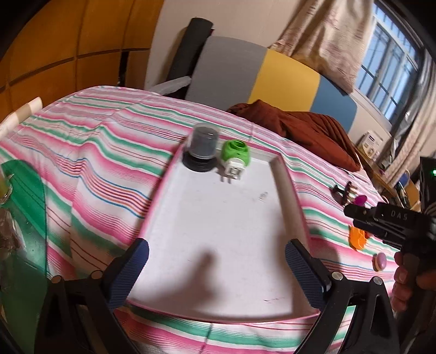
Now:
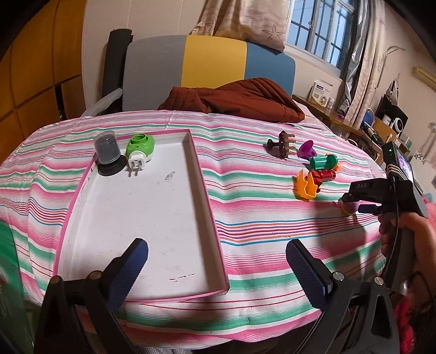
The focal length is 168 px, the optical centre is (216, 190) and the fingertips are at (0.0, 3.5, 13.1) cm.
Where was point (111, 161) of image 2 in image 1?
[205, 158]
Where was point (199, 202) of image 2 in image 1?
[290, 231]
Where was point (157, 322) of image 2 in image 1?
[243, 340]
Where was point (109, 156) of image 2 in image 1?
[205, 152]
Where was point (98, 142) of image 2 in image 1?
[198, 132]
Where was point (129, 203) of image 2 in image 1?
[223, 212]
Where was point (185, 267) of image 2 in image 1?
[277, 290]
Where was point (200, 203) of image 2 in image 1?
[292, 233]
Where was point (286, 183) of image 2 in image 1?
[344, 230]
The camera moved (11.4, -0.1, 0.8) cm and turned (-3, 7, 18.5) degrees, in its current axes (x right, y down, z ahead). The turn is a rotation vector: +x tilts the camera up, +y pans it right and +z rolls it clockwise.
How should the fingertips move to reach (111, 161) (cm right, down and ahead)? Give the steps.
Same point in image 1: (205, 158)
Lens distortion: too large to triangulate
Estimated depth: about 24.1 cm
Right of the camera: about -17.9 cm
Down from the camera: about -4.9 cm
Offset = (right, down, depth) - fingertips = (-17.9, -4.9, 24.1) - (0.0, 3.5, 13.1) = (-17.9, -8.4, 11.0) cm
Would closing now pinch that exact spot? no
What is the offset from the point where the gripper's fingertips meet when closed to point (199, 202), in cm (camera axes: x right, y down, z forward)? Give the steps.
Same point in image 1: (290, 231)
Lens distortion: too large to triangulate
Estimated depth: about 22.5 cm
Right of the camera = (x - centre x) * depth / focal length = (199 - 216) * 22.5 / 168 = -2.3 cm
Down from the camera = (y - centre y) * depth / focal length = (202 - 190) * 22.5 / 168 = 1.6 cm
Offset = (right, down, depth) - fingertips = (-2.3, 1.6, 22.5) - (0.0, 3.5, 13.1) = (-2.3, -1.9, 9.4) cm
Would closing now pinch that exact spot? no
